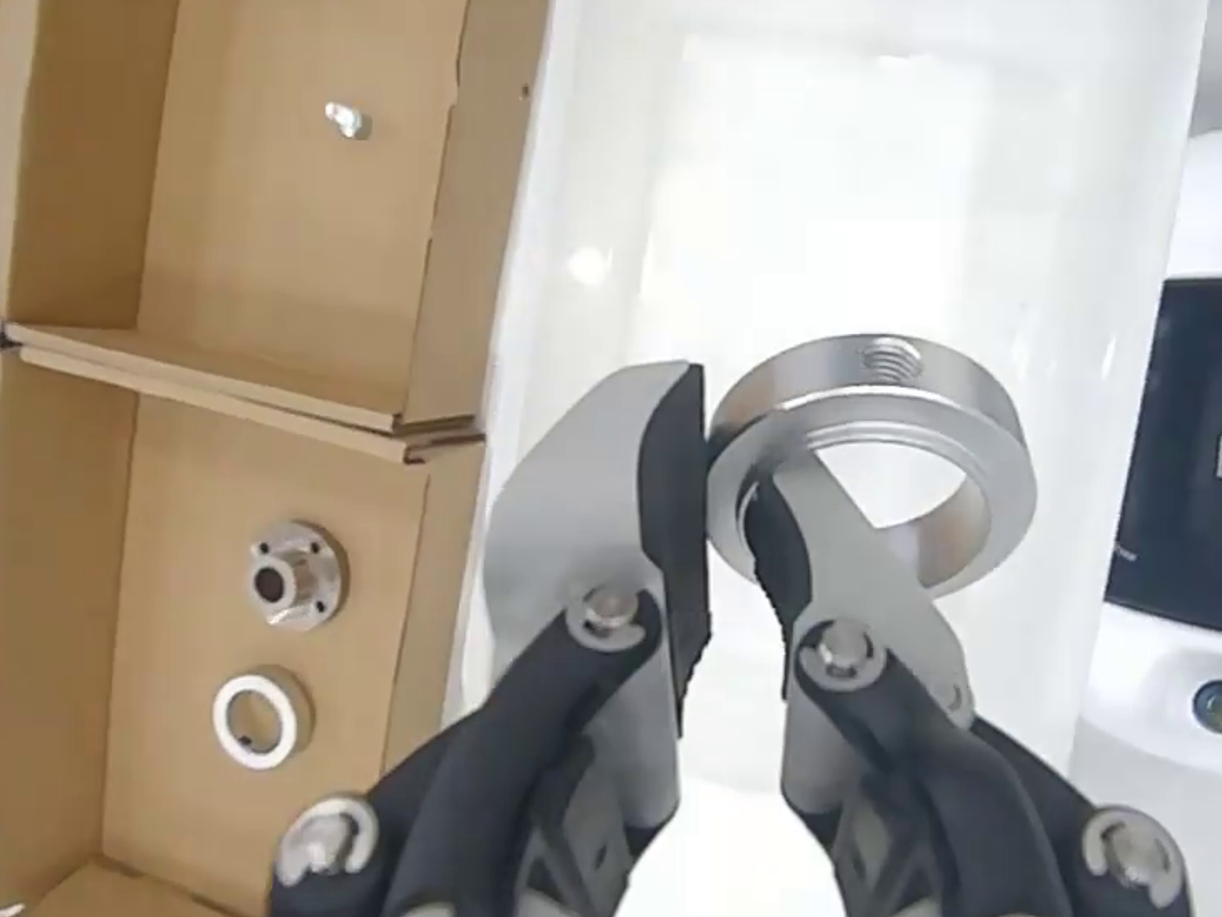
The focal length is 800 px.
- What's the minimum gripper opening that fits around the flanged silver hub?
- 1.9 inches
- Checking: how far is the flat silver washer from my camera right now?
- 16.4 inches
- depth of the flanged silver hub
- 15.2 inches
